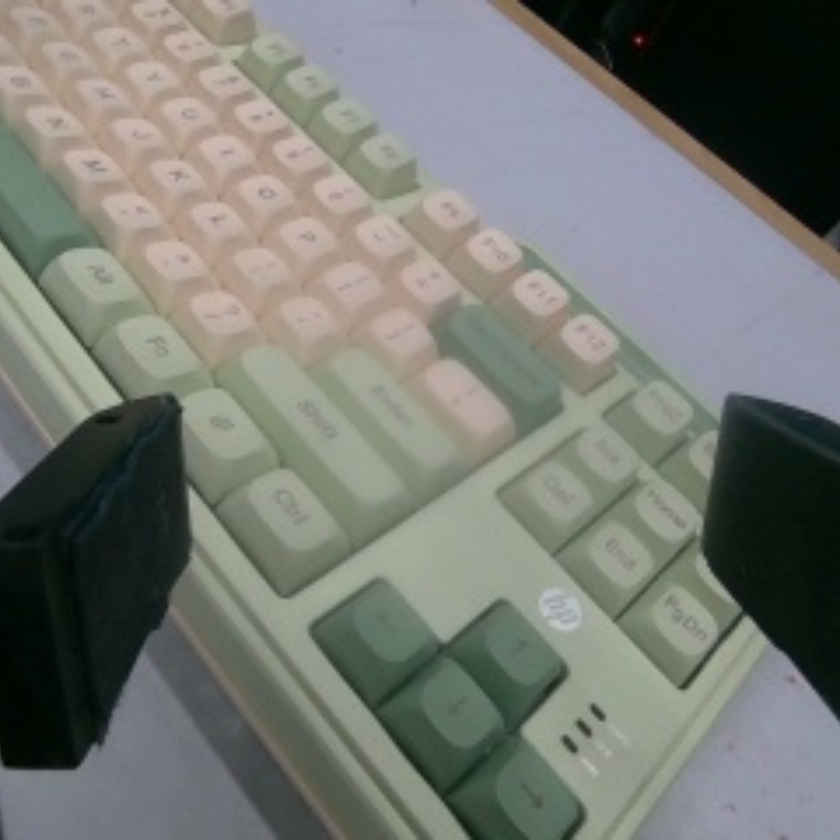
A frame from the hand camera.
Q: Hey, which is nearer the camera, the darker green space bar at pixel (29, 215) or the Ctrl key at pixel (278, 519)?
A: the Ctrl key
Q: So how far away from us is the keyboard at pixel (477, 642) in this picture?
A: about 14.7 centimetres
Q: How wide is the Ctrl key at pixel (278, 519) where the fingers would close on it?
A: about 1.8 centimetres
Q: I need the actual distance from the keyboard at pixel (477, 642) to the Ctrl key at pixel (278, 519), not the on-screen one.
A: about 4.5 centimetres
